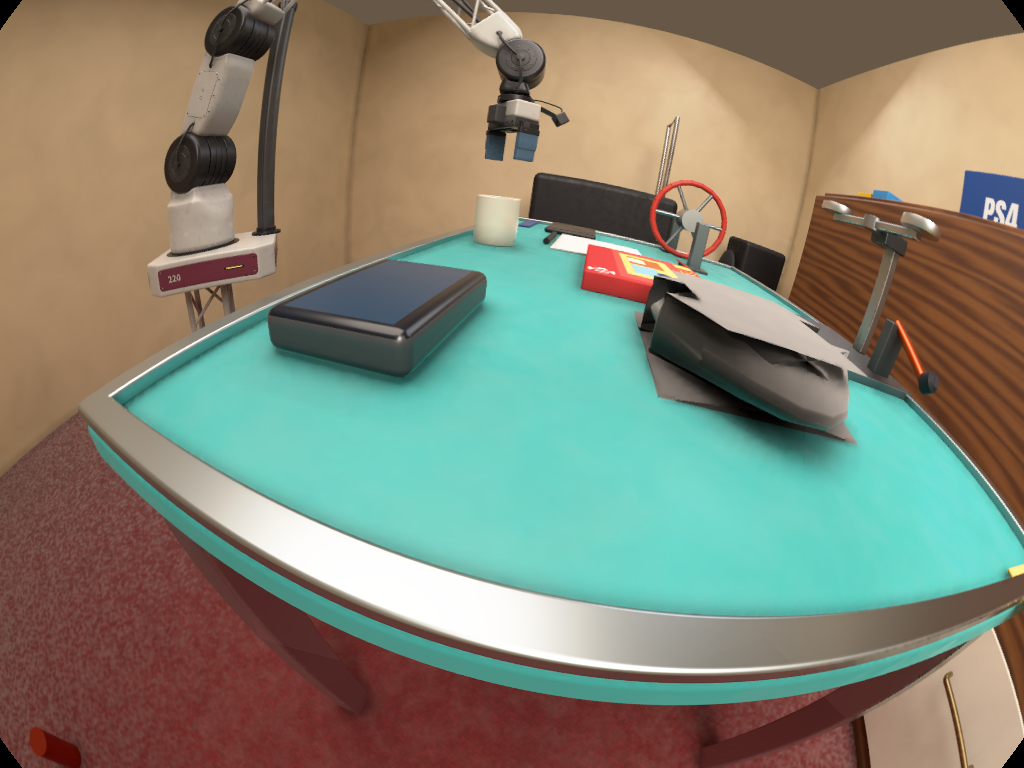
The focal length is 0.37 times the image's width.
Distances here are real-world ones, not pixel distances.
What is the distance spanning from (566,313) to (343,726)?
2.733 feet

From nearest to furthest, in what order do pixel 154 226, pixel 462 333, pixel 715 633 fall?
1. pixel 715 633
2. pixel 462 333
3. pixel 154 226

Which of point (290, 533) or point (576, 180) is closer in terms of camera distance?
point (290, 533)

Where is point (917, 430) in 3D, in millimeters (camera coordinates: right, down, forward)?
(510, 58, 269)

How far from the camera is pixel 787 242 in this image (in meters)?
2.256

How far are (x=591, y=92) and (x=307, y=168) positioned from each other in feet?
7.139

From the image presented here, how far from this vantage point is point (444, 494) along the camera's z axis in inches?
5.94

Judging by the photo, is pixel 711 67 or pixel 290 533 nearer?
pixel 290 533

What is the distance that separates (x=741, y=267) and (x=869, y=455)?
2244 mm

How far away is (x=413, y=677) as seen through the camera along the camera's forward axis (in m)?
0.590

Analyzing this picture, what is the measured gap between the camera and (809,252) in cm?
121.9

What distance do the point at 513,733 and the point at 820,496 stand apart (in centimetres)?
72.6

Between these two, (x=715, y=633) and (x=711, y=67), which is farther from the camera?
(x=711, y=67)

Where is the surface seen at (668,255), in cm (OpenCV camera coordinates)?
(49.7, -40.8, 107.3)

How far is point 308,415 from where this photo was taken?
0.593 ft

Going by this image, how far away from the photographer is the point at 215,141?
1.847ft

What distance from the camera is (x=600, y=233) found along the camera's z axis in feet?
4.017

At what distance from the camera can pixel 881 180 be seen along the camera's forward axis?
1143mm

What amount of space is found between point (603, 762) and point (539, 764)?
5.06 inches

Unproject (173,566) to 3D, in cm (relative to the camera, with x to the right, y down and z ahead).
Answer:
(-89.8, 48.4, 62.0)

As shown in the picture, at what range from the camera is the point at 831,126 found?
152.1 centimetres

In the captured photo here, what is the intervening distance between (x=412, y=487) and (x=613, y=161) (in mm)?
2851

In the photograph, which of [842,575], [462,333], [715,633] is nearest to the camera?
[715,633]
